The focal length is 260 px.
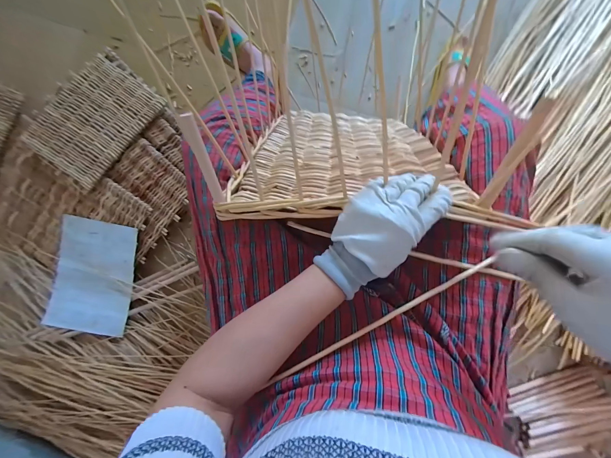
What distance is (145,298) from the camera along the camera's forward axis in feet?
2.442

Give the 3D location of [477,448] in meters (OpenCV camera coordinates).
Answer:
(0.123, 0.158, 0.190)

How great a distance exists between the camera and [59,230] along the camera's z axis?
72.5 cm

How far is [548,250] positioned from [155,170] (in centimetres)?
81.1

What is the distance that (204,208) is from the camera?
398 millimetres

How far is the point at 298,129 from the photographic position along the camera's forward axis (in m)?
0.608

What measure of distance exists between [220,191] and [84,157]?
2.050ft

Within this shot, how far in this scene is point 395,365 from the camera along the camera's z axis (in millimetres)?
306

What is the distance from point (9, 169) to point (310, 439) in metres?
1.065

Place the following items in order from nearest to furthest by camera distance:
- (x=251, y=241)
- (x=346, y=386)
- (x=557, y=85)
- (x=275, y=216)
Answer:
(x=346, y=386)
(x=275, y=216)
(x=251, y=241)
(x=557, y=85)

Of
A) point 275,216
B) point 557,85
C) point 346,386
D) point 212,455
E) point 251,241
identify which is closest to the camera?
point 212,455

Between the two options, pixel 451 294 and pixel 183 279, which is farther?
pixel 183 279

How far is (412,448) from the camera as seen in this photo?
0.184 meters

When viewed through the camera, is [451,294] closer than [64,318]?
Yes

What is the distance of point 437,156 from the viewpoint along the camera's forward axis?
0.432m

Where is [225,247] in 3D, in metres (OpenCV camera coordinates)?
(-0.120, 0.027, 0.397)

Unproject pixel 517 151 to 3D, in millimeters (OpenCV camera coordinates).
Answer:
(220, -81, 276)

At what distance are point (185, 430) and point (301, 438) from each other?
0.107 meters

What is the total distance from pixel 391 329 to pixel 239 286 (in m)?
0.224

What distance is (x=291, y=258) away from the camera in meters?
0.403

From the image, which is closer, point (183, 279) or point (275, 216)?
point (275, 216)

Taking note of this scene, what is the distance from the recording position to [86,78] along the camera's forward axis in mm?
730

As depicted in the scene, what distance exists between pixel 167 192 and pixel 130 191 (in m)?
0.094
